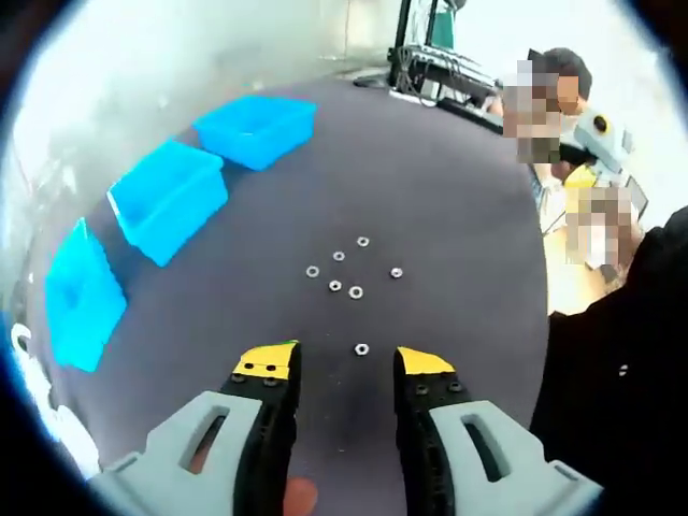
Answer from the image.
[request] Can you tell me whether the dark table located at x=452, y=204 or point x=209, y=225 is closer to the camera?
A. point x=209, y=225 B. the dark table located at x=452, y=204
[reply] A. point x=209, y=225
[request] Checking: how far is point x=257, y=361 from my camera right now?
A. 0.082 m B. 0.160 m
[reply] A. 0.082 m
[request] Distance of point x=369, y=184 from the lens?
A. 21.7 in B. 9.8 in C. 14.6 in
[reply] B. 9.8 in
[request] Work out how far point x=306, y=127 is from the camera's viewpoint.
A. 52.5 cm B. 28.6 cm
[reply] B. 28.6 cm
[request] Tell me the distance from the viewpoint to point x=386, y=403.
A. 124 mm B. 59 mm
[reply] A. 124 mm
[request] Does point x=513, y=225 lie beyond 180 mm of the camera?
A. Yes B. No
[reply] A. Yes
